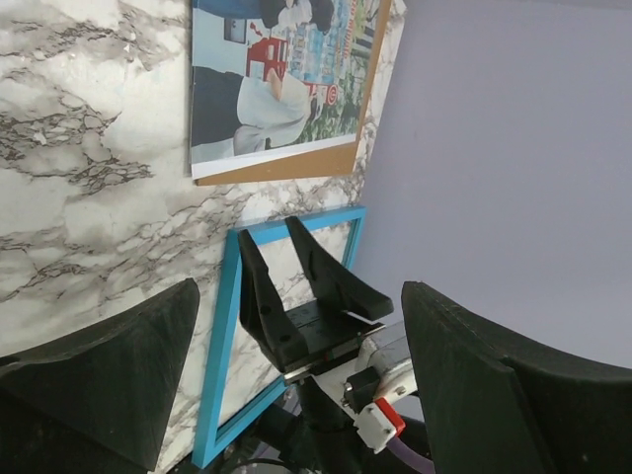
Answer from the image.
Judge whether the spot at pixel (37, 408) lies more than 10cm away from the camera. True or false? False
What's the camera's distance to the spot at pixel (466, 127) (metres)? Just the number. 0.742
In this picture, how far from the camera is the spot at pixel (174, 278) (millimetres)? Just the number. 384
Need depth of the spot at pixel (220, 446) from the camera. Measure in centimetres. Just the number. 55.3
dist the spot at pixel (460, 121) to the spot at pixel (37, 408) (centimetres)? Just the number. 79.8
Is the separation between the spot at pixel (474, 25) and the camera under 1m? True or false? True
